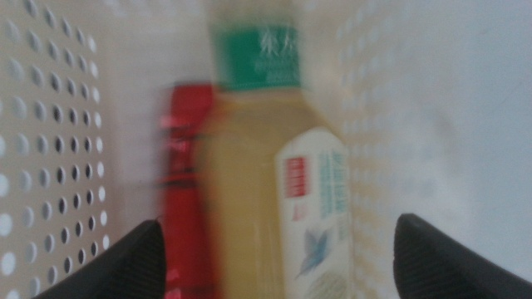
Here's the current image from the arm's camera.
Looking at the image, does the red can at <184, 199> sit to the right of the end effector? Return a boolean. false
